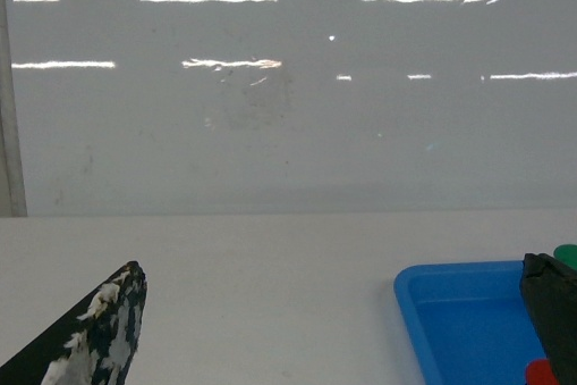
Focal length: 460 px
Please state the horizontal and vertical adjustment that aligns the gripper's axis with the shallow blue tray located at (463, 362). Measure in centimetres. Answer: 13.5 centimeters to the right, 27.5 centimeters down
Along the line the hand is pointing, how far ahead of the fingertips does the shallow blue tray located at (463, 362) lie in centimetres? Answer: 18.2 centimeters
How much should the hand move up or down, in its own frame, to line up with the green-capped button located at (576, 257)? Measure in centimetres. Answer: 20.1 centimeters down
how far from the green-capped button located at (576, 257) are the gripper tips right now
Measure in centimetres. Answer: 39.0 centimeters
